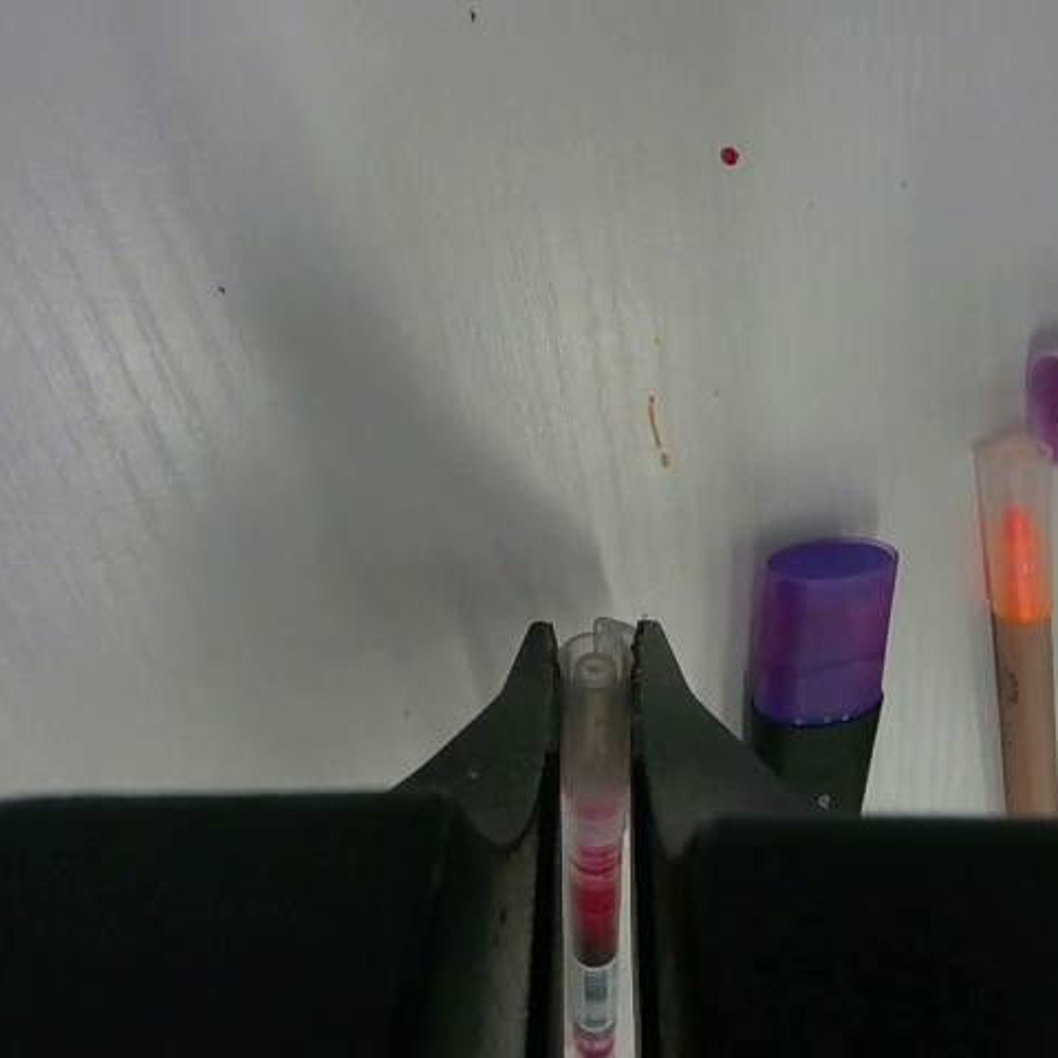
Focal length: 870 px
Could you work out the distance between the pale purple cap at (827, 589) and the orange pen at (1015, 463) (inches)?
That's roughly 2.0in.

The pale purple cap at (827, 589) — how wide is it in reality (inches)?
Something like 1.0in.

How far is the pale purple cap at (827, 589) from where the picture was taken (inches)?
6.1in or so.

